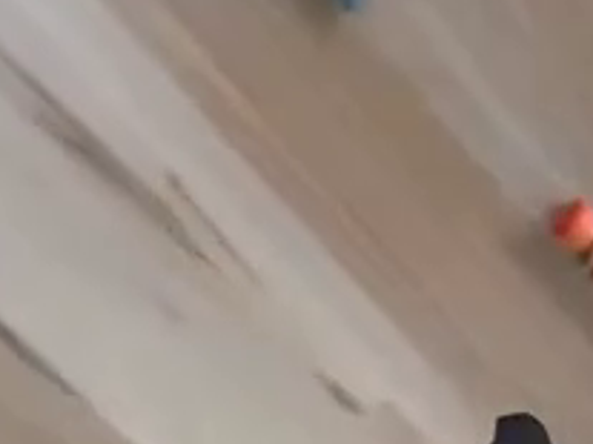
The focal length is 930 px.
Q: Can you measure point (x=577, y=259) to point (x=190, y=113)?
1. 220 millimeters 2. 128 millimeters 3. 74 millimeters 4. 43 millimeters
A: 3
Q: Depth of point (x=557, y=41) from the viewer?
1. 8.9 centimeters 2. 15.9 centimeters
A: 2
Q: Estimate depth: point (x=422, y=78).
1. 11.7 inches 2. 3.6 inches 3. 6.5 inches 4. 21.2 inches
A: 3
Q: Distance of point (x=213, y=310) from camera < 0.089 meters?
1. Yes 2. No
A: 2
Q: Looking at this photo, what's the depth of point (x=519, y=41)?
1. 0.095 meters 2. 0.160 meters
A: 2
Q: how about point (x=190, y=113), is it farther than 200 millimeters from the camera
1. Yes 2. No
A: 2
